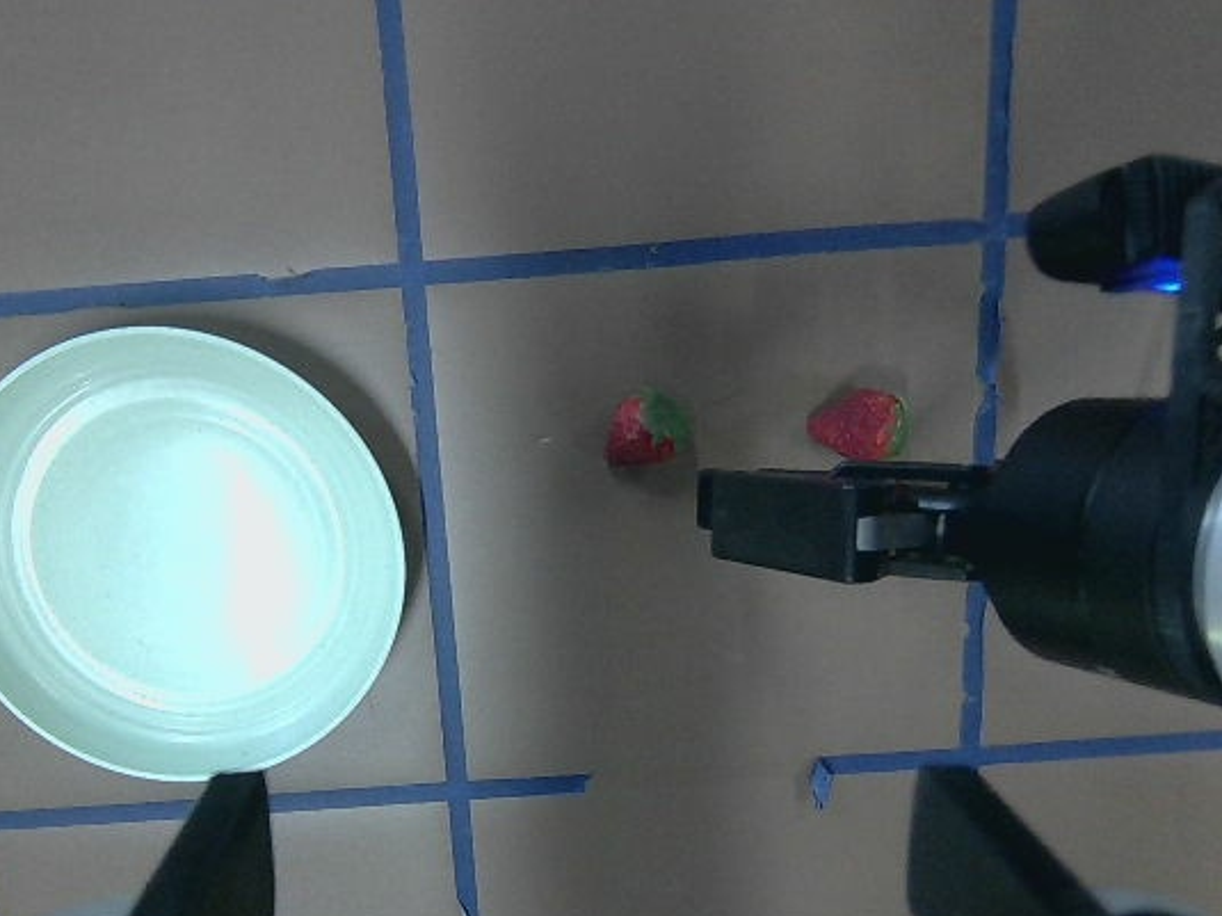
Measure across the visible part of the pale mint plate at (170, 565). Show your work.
Physical span ≈ 19.6 cm
Edge pixels: (169, 330), (169, 777)
Span in the image = 777 − 330 = 447 px
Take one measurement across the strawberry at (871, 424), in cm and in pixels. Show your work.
Physical span ≈ 3.9 cm
Edge pixels: (807, 424), (907, 424)
Span in the image = 907 − 807 = 100 px
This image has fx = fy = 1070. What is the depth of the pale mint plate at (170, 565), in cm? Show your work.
Distance = focal length × physical span / span in the image = 1070 × 19.6 / 447 = 46.9 cm
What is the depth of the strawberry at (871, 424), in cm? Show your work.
Distance = focal length × physical span / span in the image = 1070 × 3.9 / 100 = 41.7 cm
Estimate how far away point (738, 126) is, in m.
0.42
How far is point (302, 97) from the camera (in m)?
0.42
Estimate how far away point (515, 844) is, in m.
0.51
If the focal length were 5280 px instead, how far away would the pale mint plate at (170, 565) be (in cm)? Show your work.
Distance = focal length × physical span / span in the image = 5280 × 19.6 / 447 = 231.5 cm
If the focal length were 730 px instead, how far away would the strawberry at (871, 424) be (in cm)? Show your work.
Distance = focal length × physical span / span in the image = 730 × 3.9 / 100 = 28.5 cm
